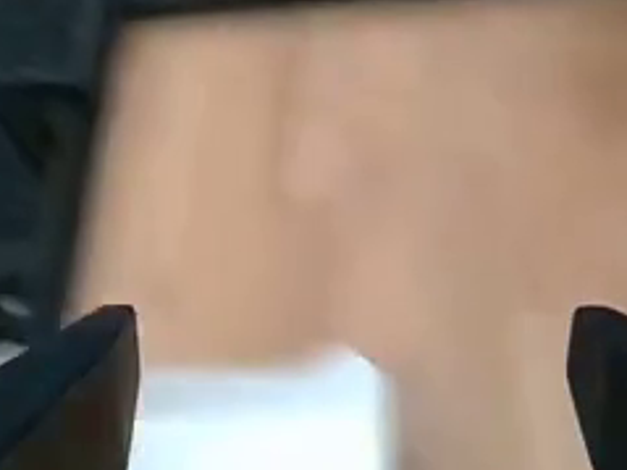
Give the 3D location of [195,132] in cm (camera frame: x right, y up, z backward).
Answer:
(-7.7, 6.6, -54.5)

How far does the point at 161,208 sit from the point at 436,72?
0.194 meters

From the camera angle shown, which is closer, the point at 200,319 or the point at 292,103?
the point at 200,319

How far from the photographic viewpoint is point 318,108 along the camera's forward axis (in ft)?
1.774

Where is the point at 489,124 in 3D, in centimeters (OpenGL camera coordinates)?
(10.5, 6.7, -51.7)

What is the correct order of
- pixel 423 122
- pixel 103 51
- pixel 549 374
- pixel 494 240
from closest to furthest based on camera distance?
1. pixel 549 374
2. pixel 494 240
3. pixel 423 122
4. pixel 103 51

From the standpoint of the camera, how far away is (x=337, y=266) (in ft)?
1.590

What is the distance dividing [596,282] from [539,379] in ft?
0.209

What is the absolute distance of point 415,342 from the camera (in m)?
0.456

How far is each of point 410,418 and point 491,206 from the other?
0.433ft

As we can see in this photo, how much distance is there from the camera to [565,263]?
1.528 ft

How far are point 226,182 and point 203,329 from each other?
0.097 meters

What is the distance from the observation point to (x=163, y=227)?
20.21 inches

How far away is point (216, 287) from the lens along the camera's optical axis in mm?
488

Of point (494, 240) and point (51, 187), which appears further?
point (51, 187)

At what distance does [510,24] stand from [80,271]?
0.314m

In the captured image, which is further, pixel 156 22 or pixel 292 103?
pixel 156 22

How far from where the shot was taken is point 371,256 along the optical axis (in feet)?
1.590

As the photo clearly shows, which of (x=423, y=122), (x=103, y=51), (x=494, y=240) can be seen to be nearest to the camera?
(x=494, y=240)

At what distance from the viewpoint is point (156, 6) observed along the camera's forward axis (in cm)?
60.0

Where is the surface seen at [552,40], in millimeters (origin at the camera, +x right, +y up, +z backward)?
(151, 123, -541)

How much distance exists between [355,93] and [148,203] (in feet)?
0.487

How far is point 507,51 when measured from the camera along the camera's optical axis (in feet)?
1.776
